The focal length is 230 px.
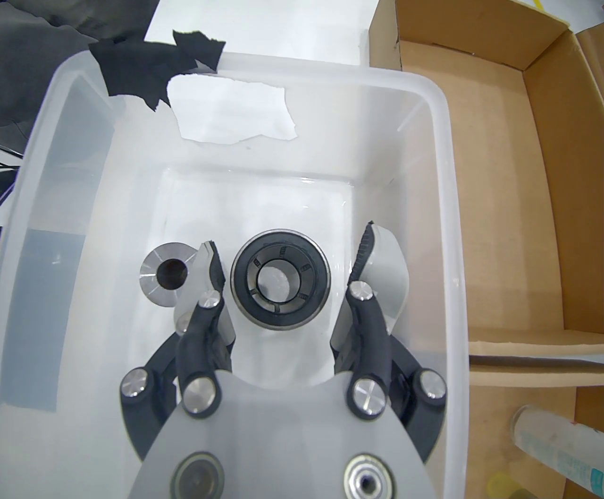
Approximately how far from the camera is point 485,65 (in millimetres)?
242

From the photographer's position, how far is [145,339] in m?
0.169

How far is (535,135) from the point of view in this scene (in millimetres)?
229

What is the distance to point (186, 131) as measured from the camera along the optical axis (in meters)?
0.153

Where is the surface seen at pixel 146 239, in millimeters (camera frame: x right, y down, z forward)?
(-123, -1, 183)

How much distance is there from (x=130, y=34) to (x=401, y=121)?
1.610 ft

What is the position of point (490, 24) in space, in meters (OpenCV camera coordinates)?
(0.209, -0.230, 0.206)

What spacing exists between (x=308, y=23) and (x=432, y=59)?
14.7 centimetres

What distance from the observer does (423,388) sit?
0.216 ft

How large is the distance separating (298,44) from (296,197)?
7.04 inches

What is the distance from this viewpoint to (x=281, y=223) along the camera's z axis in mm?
194

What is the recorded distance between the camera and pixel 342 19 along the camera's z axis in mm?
245

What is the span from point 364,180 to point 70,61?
19.9cm

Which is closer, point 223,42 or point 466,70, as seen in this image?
point 223,42

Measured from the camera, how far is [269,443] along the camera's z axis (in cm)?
4.9

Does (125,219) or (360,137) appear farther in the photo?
(125,219)

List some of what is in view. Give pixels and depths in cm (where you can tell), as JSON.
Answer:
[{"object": "black ring", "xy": [279, 279]}, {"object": "silver bush", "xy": [167, 275], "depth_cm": 13.5}]

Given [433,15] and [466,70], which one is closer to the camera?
[433,15]
